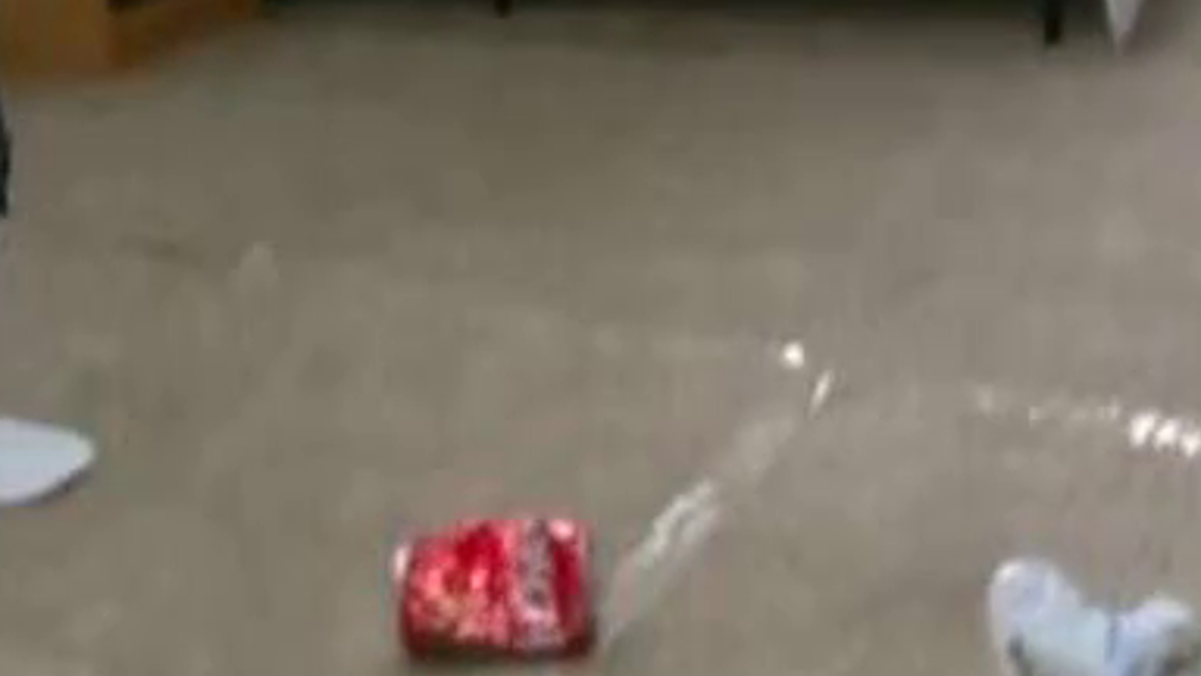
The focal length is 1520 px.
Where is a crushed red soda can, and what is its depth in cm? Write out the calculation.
Position in the image: (498, 586)
Opposite edges: (398, 586), (589, 586)
Size in pixels = 589 - 398 = 191 px
Physical size ≈ 12.8 cm
Distance from the camera = focal length * physical size / size in pixels = 1520 * 12.8 / 191 = 101.9 cm
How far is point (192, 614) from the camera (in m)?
1.096
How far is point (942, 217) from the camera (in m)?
1.615
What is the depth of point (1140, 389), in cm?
123.6
